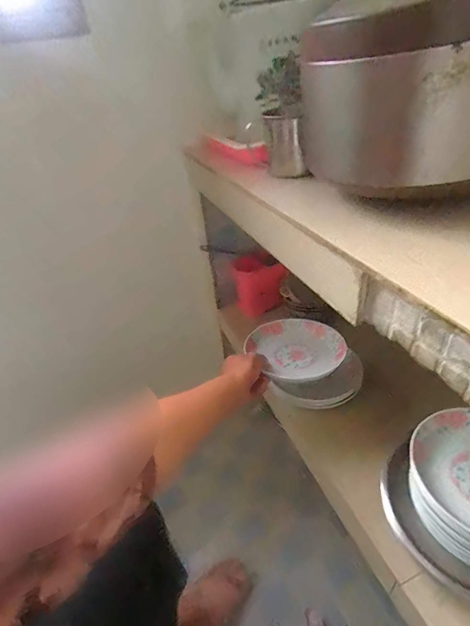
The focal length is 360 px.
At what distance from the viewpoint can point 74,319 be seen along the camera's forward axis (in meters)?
0.83

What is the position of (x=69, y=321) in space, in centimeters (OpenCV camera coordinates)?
(-38.0, 1.9, 82.2)

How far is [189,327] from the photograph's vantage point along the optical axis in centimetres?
100.4

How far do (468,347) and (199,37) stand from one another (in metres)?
0.67

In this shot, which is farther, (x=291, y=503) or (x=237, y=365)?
(x=291, y=503)

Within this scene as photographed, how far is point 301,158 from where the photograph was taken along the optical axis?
1.676 feet

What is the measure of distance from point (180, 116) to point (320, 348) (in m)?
0.56

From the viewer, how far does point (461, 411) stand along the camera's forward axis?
488 mm

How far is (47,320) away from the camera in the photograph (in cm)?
79.2

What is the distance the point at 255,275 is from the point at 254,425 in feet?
1.35

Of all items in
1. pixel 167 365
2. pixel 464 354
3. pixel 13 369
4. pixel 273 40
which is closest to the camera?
pixel 464 354

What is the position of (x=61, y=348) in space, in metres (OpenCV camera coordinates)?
(-0.416, 0.085, 0.863)

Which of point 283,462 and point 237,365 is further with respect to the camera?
point 283,462

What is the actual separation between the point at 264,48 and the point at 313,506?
0.95 m

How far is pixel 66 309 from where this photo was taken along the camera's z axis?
797 mm

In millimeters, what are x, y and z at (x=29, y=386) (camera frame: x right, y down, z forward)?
(-507, 182, 884)

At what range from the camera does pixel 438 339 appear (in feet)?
0.91

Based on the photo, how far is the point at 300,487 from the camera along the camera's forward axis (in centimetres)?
90.6

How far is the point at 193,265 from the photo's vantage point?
35.76 inches

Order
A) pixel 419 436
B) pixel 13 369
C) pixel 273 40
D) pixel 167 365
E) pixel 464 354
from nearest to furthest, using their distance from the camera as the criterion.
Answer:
1. pixel 464 354
2. pixel 419 436
3. pixel 273 40
4. pixel 13 369
5. pixel 167 365

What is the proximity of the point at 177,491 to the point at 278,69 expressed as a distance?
38.41 inches

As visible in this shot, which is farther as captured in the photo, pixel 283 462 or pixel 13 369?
pixel 283 462

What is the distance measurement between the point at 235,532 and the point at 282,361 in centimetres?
53.3
